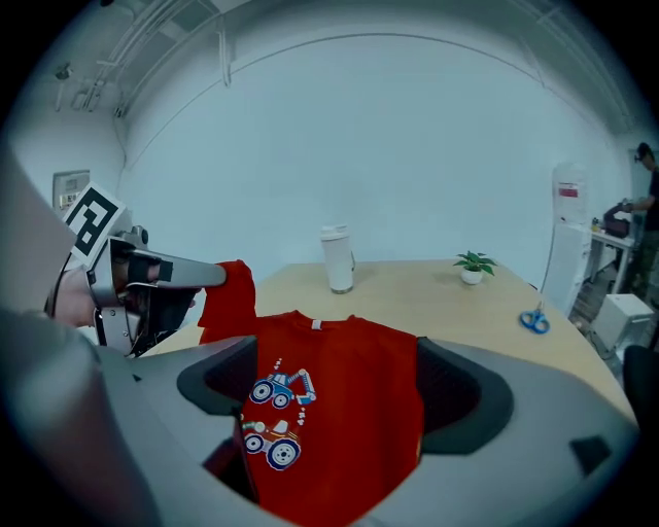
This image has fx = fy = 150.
Query: From this vantage point, how far off is the spot at (343,140)?
[A] 646 millimetres
[B] 402 millimetres
Result: A
Query: From this vantage point, how far off is the spot at (263,336)?
[A] 164 millimetres
[B] 301 millimetres
[C] 550 millimetres
Result: B
Query: From this vantage point, how far off is the spot at (397,326)?
[A] 467 millimetres
[B] 286 millimetres
[C] 763 millimetres
Result: B
Query: From this vantage point, how far off is the spot at (272,155)?
[A] 402 millimetres
[B] 2178 millimetres
[C] 1240 millimetres
[D] 706 millimetres
Result: D
